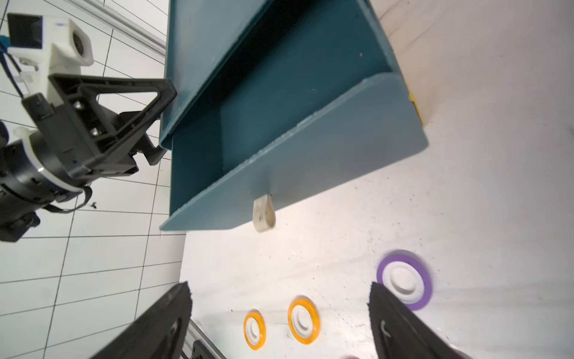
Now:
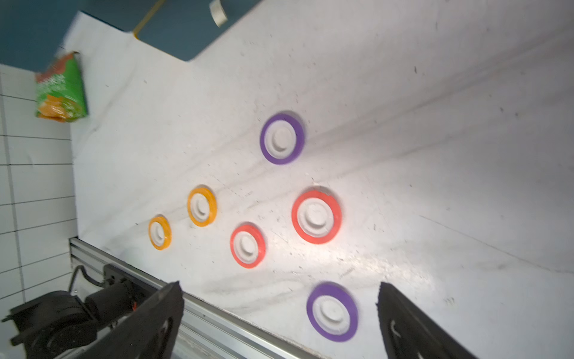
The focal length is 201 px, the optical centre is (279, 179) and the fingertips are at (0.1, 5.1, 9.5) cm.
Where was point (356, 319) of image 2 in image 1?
out of view
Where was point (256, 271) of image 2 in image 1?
out of view
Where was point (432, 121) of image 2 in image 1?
out of view
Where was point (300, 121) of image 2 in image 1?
[426, 267]
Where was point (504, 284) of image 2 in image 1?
out of view
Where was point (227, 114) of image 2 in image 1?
[337, 236]
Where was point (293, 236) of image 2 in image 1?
out of view
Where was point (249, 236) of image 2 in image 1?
out of view
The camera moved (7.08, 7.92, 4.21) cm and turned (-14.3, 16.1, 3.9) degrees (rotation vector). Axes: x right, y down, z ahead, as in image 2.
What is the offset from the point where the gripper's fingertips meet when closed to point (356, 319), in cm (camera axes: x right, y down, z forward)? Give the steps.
In image 1: out of view, so can't triangulate
Estimated depth ~ 21.0 cm
Right of the camera ~ 8.1 cm
Down from the camera ~ 13.6 cm
Offset = (right, down, depth) - fingertips = (8.1, 13.6, 21.0) - (0.1, 5.1, 9.5) = (8.0, 8.5, 11.5) cm
Is that point where the fingertips would close? no
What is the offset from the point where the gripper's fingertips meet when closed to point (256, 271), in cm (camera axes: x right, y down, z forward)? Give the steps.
In image 1: out of view, so can't triangulate
Estimated depth ~ 26.7 cm
Right of the camera ~ -3.0 cm
Down from the camera ~ 11.3 cm
Offset = (right, down, depth) - fingertips = (-3.0, 11.3, 26.7) - (0.1, 5.1, 9.5) = (-3.1, 6.2, 17.2) cm
Is that point where the fingertips would close? no
